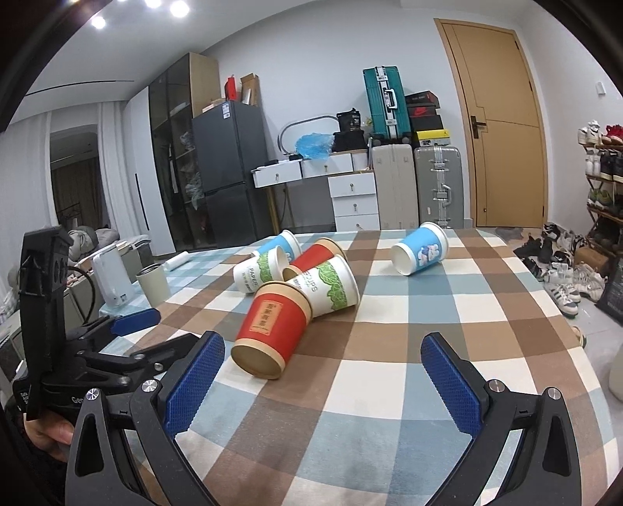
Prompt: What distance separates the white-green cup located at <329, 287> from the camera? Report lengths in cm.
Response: 29.2 cm.

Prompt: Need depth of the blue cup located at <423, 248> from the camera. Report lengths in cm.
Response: 36.9 cm.

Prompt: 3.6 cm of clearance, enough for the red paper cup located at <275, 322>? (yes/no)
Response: No.

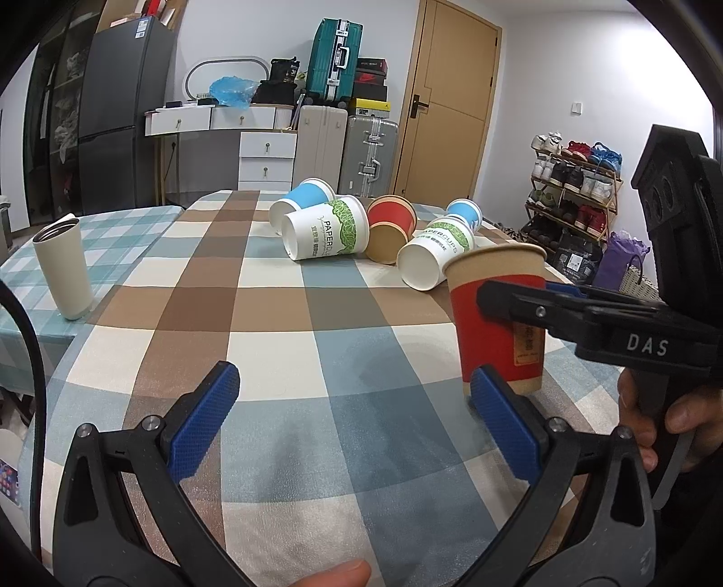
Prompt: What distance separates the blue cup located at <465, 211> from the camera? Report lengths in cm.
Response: 49.2 cm.

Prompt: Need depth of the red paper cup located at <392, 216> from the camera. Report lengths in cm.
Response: 36.0 cm.

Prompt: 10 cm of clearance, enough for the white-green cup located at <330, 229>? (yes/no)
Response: Yes.

